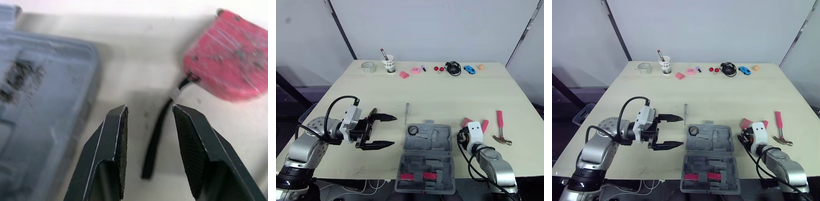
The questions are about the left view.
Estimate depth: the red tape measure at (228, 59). 107 millimeters
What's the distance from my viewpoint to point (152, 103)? 117 millimeters
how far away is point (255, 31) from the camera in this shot 111 millimeters
